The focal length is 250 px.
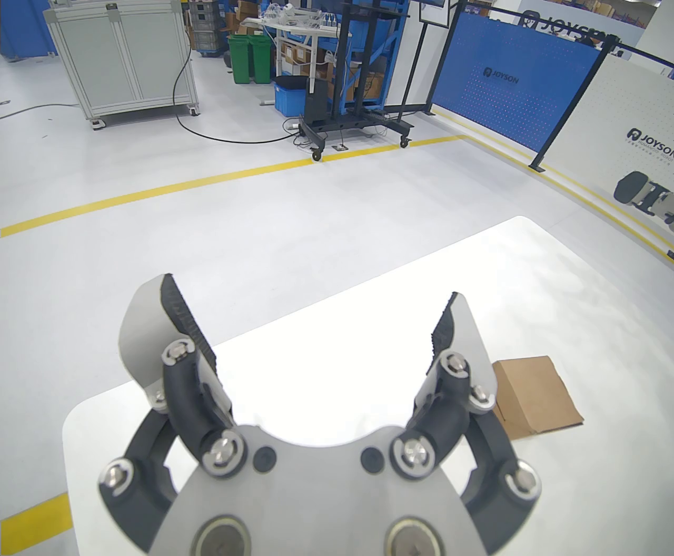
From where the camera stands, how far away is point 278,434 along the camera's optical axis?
0.281m

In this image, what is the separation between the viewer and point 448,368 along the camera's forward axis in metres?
0.082

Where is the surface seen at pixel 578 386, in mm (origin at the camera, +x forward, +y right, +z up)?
(373, 411, -165)

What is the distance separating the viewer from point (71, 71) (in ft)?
5.708

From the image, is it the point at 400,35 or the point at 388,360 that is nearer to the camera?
the point at 388,360

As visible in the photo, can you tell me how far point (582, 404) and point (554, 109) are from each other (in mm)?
3245

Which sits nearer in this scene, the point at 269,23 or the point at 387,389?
the point at 387,389

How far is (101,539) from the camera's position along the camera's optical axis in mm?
199

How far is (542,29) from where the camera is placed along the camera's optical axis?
2.050 metres

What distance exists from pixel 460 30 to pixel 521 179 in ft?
6.294

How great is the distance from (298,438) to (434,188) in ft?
7.010

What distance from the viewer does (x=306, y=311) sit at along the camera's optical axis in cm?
39.1

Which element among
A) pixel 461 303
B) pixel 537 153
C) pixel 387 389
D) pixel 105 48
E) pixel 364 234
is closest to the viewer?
pixel 461 303

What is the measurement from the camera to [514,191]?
2.120 metres

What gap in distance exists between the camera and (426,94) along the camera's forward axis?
3.225 meters

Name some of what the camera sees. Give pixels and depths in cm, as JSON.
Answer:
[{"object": "carton", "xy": [536, 397], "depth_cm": 26.9}]

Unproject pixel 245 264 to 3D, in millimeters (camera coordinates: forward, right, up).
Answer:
(1261, -384, 95)

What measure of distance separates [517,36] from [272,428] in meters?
3.809
